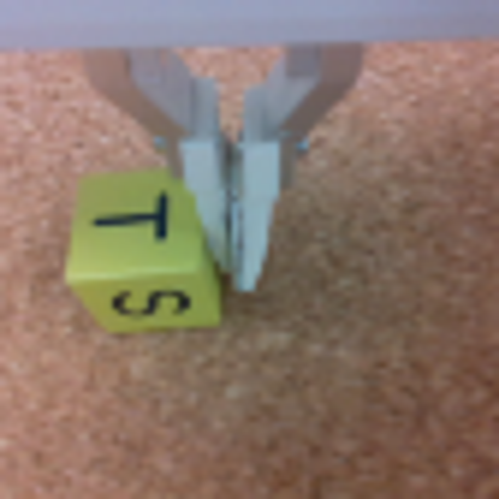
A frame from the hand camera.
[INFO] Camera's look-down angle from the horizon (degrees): 59
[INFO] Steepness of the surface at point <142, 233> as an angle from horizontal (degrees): 13
